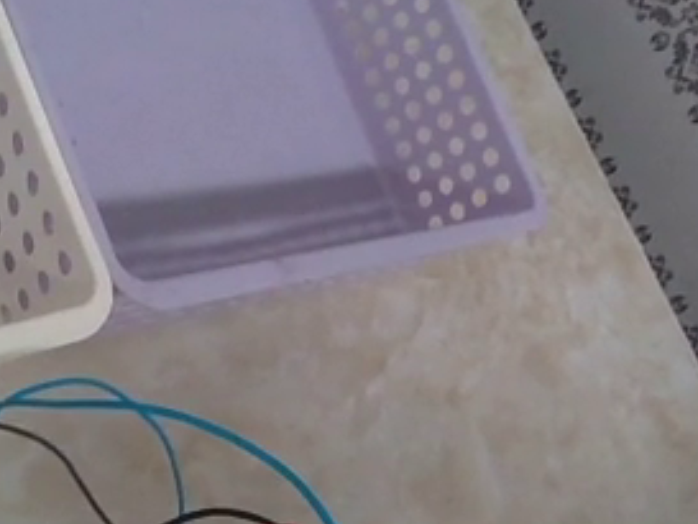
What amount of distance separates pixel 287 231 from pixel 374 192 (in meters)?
0.073

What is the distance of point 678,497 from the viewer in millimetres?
626

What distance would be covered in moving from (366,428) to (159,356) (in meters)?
0.114

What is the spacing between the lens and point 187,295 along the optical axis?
1.121ft

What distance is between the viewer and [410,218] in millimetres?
552

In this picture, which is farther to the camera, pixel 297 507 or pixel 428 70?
pixel 428 70

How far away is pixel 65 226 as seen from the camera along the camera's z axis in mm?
325

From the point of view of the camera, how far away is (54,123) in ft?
1.098

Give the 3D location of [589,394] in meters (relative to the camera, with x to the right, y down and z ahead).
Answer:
(0.142, 0.080, 0.607)

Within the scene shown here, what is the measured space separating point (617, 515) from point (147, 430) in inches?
11.98

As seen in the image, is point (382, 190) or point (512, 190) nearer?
point (512, 190)

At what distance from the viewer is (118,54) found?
47.6 cm

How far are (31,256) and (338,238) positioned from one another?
0.679 feet

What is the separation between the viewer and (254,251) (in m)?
0.479

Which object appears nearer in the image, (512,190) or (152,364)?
(152,364)

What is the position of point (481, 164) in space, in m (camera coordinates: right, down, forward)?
(0.066, -0.048, 0.520)

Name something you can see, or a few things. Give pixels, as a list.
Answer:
- blue cable (77, 405)

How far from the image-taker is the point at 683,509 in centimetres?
62.3
